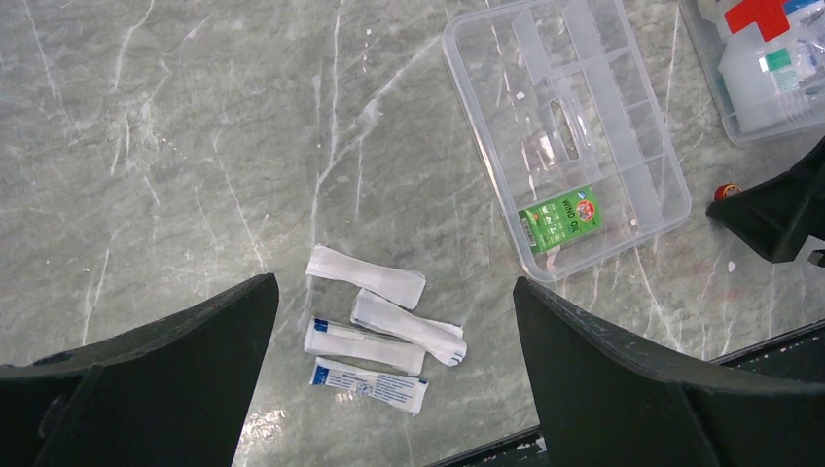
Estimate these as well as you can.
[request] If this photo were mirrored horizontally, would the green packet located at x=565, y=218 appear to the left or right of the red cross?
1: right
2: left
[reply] 1: right
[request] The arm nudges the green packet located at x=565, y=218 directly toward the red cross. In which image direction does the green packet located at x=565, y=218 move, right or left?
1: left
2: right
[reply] 2: right
